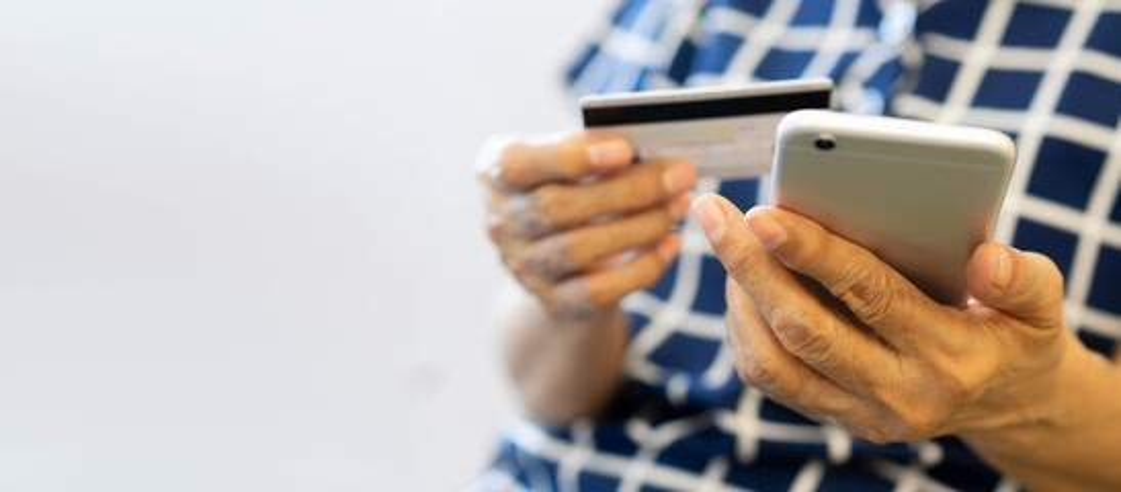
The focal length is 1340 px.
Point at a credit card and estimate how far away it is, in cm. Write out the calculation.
Pixel: (706, 121)
Opposite edges: (587, 128), (828, 107)
Apparent size = √((828 - 587)² + (128 - 107)²) = 242 px
Actual size ≈ 8.5 cm
Depth = focal length × actual size / apparent size = 1340 × 8.5 / 242 = 47.1 cm
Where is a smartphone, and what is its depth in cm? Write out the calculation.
Pixel: (896, 189)
Opposite edges: (775, 148), (994, 222)
Apparent size = √((994 - 775)² + (222 - 148)²) = 231 px
Actual size ≈ 6.5 cm
Depth = focal length × actual size / apparent size = 1340 × 6.5 / 231 = 37.7 cm
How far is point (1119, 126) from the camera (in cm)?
47.3
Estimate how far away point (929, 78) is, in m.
0.504
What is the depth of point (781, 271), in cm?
39.5
